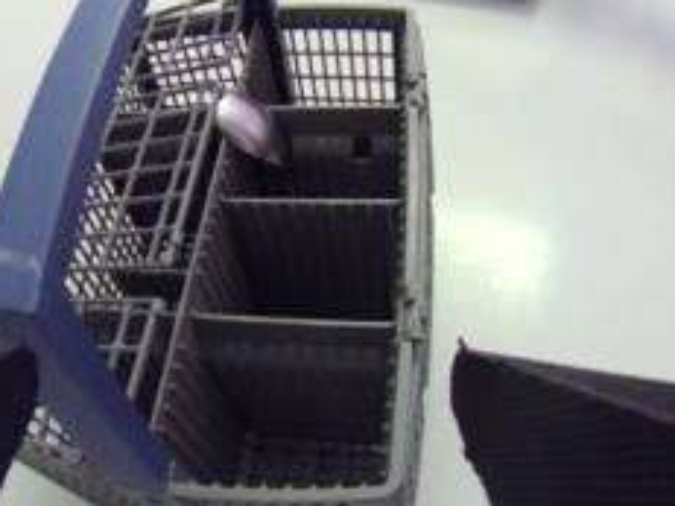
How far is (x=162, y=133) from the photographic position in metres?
0.26

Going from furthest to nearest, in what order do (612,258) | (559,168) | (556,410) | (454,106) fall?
1. (454,106)
2. (559,168)
3. (612,258)
4. (556,410)

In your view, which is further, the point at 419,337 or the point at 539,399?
the point at 419,337

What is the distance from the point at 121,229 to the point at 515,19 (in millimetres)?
352

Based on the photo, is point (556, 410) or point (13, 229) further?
point (13, 229)

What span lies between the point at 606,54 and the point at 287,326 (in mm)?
343

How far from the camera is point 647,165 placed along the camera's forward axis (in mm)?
377

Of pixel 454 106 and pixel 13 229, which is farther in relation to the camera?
pixel 454 106

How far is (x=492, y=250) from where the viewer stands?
35.6 centimetres

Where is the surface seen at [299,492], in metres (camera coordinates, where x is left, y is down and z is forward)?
(0.010, 0.070, 0.186)

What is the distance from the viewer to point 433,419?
0.31 m

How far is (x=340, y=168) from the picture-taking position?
11.53 inches

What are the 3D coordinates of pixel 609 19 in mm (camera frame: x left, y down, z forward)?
(-214, -172, 457)

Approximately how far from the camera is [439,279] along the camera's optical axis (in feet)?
1.15

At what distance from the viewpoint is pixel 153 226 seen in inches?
9.58

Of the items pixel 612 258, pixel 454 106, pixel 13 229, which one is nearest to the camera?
pixel 13 229

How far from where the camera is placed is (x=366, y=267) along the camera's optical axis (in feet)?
0.89

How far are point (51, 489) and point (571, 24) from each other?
459mm

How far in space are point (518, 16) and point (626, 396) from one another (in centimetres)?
45.6

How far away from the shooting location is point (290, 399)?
25.8 centimetres

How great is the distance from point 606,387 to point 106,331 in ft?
0.61

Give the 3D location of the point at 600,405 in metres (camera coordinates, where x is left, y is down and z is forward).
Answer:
(-0.029, 0.017, 0.068)

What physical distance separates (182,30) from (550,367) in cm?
25.6
